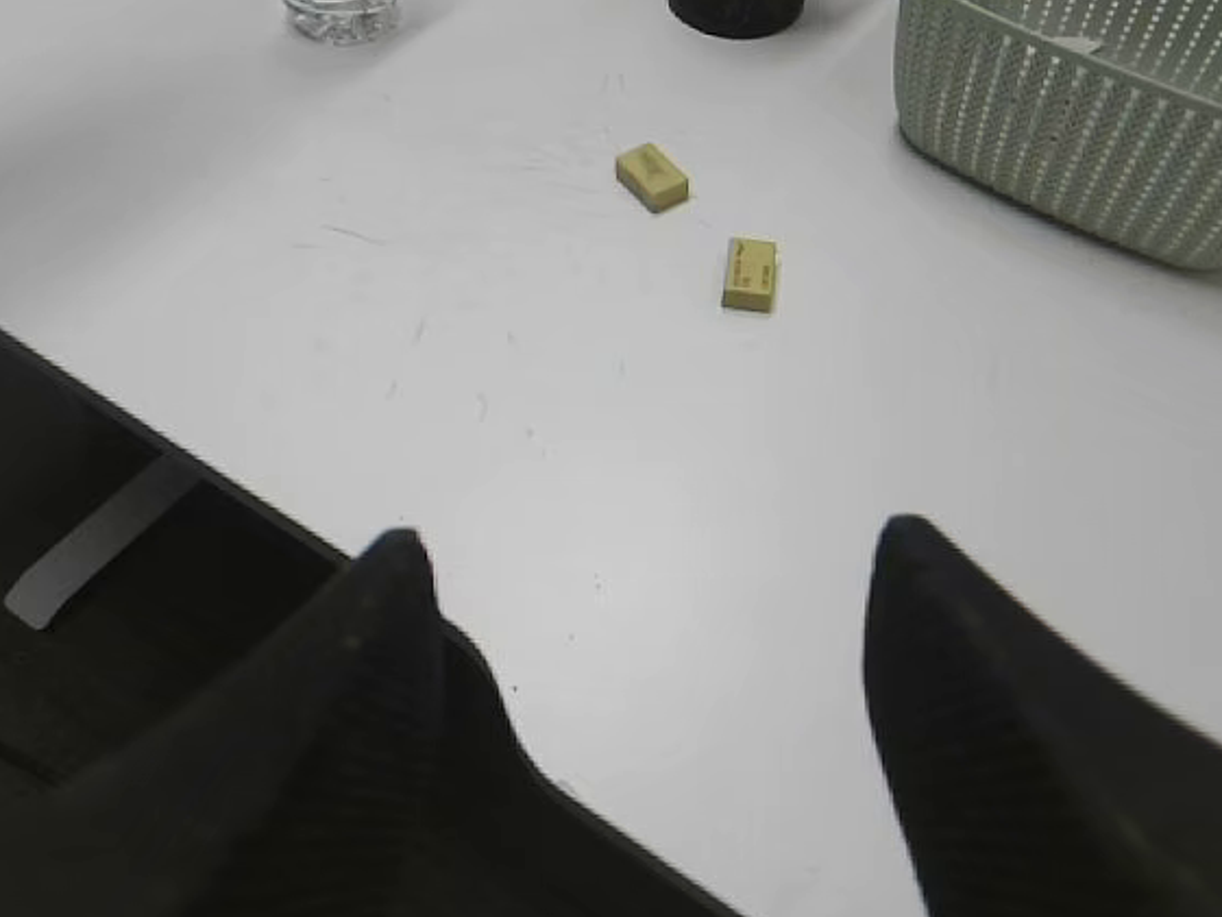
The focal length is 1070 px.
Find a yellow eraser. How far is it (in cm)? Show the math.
Location: (652, 177)
Edges: (628, 153), (679, 204)
Span in pixels = √((679 − 628)² + (204 − 153)²) = 72 px
True span ≈ 3.5 cm
Depth = focal length × true span / span in pixels = 1070 × 3.5 / 72 = 52.0 cm
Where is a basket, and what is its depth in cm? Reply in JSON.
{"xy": [1088, 14], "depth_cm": 54.6}
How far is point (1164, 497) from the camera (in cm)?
40.2
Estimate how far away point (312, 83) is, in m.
0.535
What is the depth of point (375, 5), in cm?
54.8
